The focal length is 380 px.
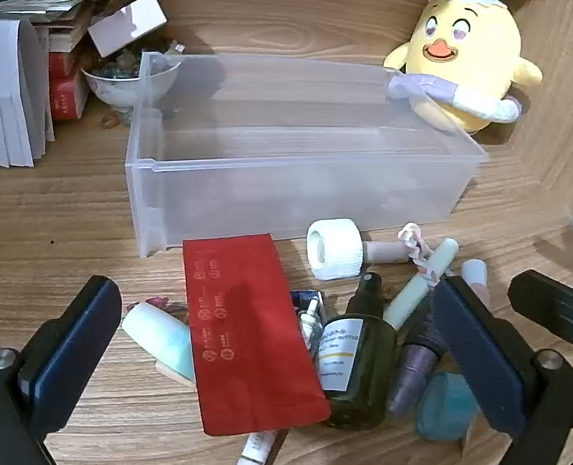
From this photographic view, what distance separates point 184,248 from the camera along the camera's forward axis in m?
0.217

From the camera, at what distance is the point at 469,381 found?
83 mm

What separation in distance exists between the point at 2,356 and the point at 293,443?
0.150 meters

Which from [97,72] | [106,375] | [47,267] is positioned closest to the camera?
[106,375]

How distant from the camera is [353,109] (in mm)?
380

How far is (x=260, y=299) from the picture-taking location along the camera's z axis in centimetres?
19.5

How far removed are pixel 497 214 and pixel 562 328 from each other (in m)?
0.253

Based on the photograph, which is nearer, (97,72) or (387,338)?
(387,338)

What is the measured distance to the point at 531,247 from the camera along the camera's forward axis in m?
0.308

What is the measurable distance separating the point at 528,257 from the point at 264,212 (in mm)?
250

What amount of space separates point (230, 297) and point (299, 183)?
81 millimetres

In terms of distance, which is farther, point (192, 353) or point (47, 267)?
point (47, 267)

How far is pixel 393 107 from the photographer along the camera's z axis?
373mm

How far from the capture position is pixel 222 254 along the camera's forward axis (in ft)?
0.709

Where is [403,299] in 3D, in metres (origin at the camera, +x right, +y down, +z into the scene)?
(0.075, 0.044, 0.231)

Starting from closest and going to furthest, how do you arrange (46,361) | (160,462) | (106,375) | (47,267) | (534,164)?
(46,361) < (160,462) < (106,375) < (47,267) < (534,164)

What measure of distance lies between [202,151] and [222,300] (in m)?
0.178

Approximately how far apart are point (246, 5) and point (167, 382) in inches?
15.31

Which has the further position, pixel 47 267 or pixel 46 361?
pixel 47 267

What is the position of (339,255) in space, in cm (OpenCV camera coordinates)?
(3.3, 1.4, 22.9)

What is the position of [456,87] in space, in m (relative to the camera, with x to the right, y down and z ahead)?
(0.181, -0.147, 0.344)

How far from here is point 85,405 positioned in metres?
0.163

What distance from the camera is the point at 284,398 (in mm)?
152
